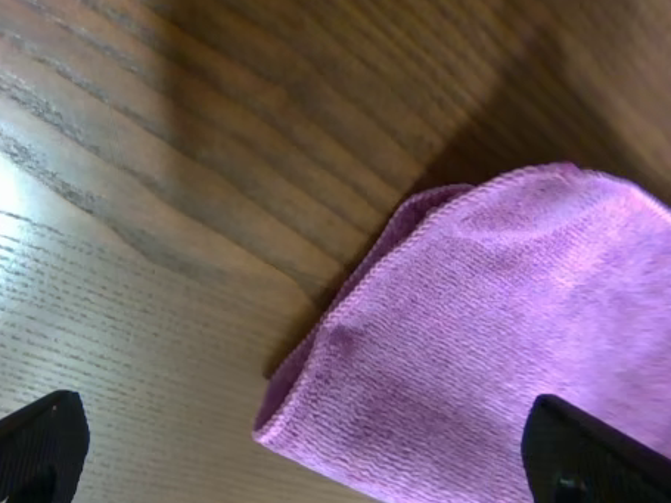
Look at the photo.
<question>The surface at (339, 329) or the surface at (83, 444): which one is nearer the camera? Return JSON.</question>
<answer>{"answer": "surface at (83, 444)"}</answer>
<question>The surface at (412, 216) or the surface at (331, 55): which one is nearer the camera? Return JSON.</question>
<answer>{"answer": "surface at (331, 55)"}</answer>
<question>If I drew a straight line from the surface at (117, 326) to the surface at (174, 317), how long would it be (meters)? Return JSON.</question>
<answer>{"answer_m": 0.020}</answer>
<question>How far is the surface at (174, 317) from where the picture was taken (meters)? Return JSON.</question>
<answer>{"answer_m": 0.166}</answer>
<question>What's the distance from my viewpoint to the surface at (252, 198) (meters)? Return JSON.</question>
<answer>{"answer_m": 0.156}</answer>
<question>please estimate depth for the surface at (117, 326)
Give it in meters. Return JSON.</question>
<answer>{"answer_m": 0.161}</answer>
